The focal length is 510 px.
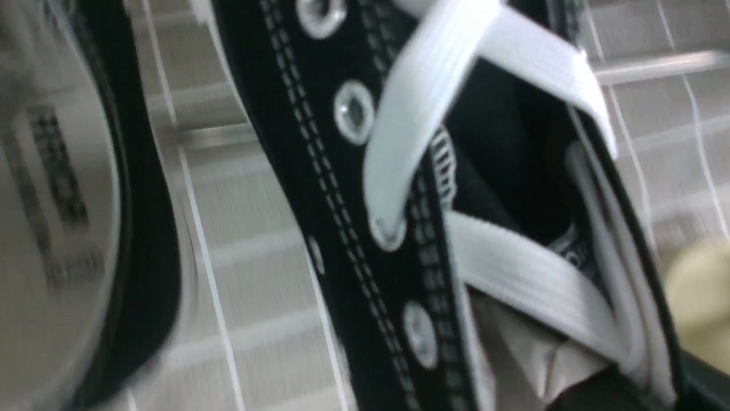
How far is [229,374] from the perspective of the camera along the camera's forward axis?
0.25 meters

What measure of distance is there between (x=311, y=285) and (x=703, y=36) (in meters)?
0.30

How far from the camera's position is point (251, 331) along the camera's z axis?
10.17 inches

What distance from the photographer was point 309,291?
0.27 m

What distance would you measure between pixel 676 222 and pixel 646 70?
0.10 m

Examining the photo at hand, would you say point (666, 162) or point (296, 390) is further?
point (666, 162)

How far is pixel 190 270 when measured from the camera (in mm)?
257

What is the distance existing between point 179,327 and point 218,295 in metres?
0.02

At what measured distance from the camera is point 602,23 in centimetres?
31.6

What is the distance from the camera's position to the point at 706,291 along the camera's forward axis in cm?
27.8

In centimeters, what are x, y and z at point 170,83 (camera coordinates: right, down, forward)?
(-10.1, -6.6, 26.4)

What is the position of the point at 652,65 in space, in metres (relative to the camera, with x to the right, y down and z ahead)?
(0.177, -0.091, 0.321)

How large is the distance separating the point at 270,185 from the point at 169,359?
0.321 ft

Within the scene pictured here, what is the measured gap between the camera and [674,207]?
1.027 feet

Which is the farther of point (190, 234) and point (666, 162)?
point (666, 162)

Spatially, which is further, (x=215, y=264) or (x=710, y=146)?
(x=710, y=146)

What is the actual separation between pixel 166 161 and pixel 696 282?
0.29 metres

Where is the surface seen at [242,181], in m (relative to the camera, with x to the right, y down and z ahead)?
(-0.064, -0.016, 0.266)

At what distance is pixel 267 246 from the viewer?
10.41 inches

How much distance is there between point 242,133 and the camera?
26.8 centimetres

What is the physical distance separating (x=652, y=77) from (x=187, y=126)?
277 millimetres
